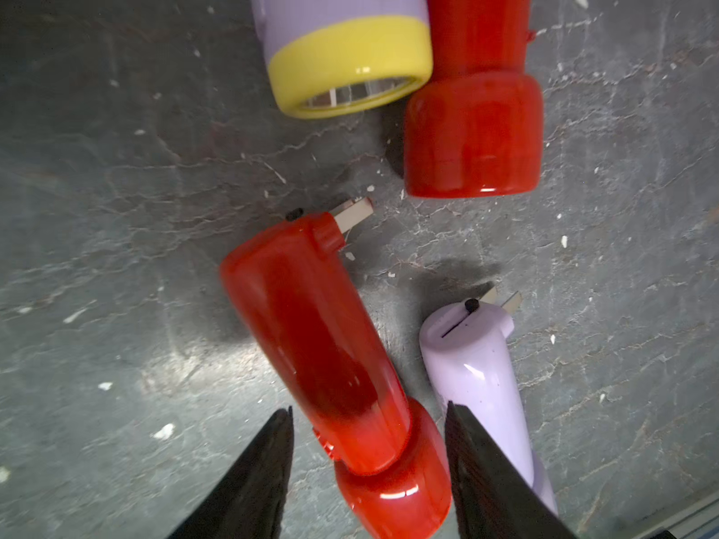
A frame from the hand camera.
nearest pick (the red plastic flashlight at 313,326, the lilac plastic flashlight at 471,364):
The red plastic flashlight
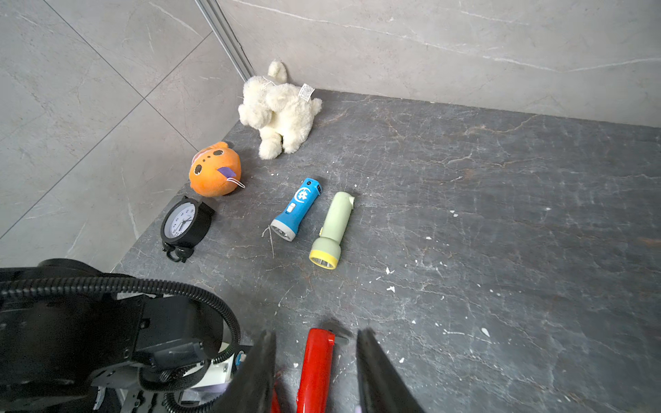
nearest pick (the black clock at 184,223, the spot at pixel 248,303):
The spot at pixel 248,303
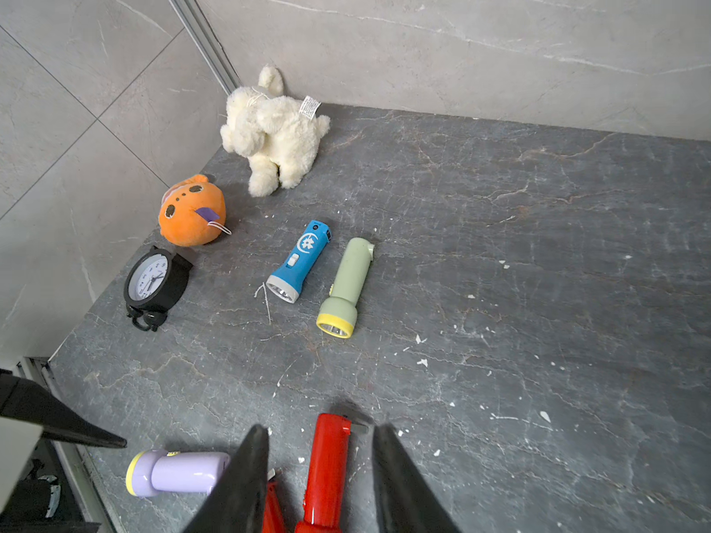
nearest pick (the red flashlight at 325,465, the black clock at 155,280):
The red flashlight
